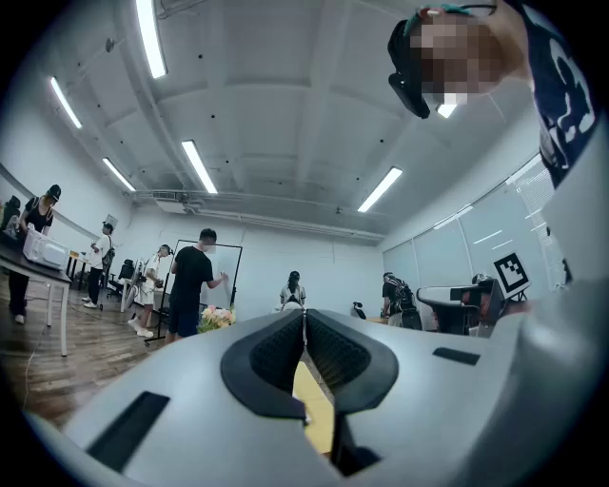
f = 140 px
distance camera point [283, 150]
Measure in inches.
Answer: Approx. 108.9 in
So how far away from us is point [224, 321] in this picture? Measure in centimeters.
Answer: Approx. 56.5 cm
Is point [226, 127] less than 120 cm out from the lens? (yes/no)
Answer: No
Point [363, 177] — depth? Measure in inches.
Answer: Approx. 127.0 in
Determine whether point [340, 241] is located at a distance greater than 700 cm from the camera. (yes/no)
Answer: No
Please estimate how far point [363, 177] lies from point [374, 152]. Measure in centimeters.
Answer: Approx. 71.6 cm
